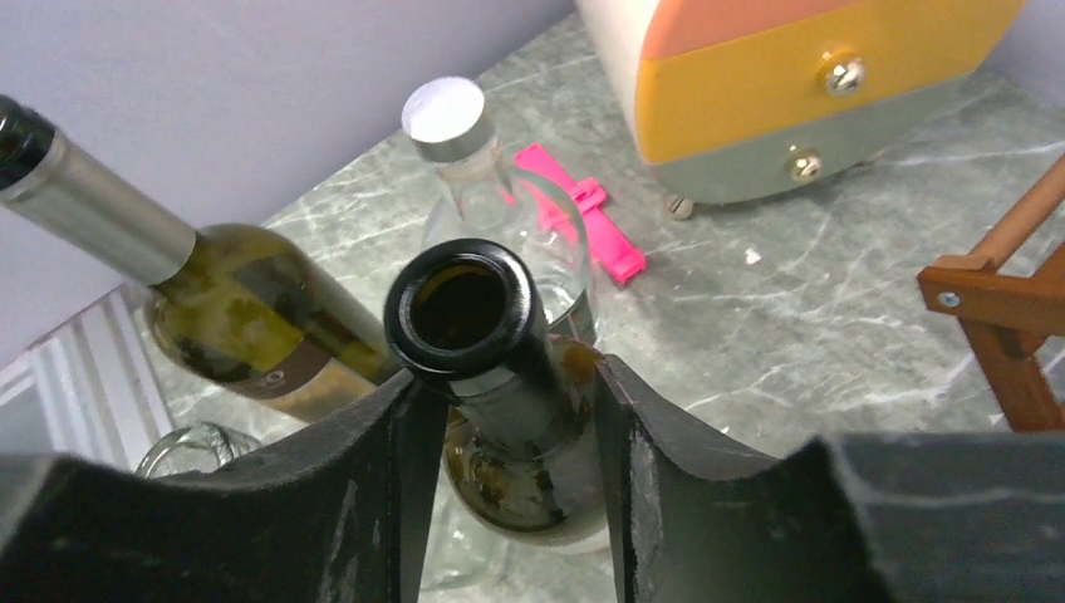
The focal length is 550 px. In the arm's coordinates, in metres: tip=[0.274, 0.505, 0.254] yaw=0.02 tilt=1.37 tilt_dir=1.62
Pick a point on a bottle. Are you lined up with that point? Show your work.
Bottle: pixel (256, 320)
Where the gripper would land if it went straight down: (521, 367)
Error right in the image ≈ -0.125 m
Error up in the image ≈ 0.047 m
Image right, in the arm's axes = (cos(yaw), sin(yaw)) = (cos(0.02), sin(0.02)) = (1.000, 0.020)
Image up, in the arm's axes = (-sin(yaw), cos(yaw)) = (-0.020, 1.000)
Move = error right × image right + error up × image up = -0.125 × (1.000, 0.020) + 0.047 × (-0.020, 1.000) = (-0.126, 0.044) m
New position = tip + move = (0.274, 0.505) + (-0.126, 0.044) = (0.148, 0.549) m
Distance to move = √((-0.126)² + 0.044²) = 0.133 m
Lined up (within 0.02 m)? 0.133 ≥ 0.02, so no
